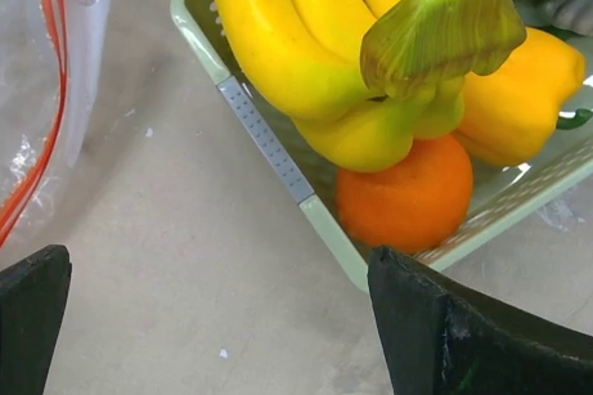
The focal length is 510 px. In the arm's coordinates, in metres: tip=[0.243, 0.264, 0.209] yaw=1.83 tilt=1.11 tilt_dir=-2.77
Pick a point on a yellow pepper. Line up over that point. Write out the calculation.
Yellow pepper: at (515, 103)
Where the gripper would land: (285, 285)
Offset right in the image ≈ 0.129 m
Offset up in the image ≈ 0.088 m
Image right, in the arm's axes = (cos(yaw), sin(yaw)) = (cos(1.83), sin(1.83)) = (-0.256, 0.967)
Image up, in the arm's axes = (-sin(yaw), cos(yaw)) = (-0.967, -0.256)
Move = offset right × image right + offset up × image up = 0.129 × (-0.256, 0.967) + 0.088 × (-0.967, -0.256) = (-0.118, 0.102) m
New position = tip + move = (0.243, 0.264) + (-0.118, 0.102) = (0.125, 0.366) m
Length of the move = √((-0.118)² + 0.102²) = 0.156 m
Already lined up (within 0.02 m)? 0.156 ≥ 0.02, so no
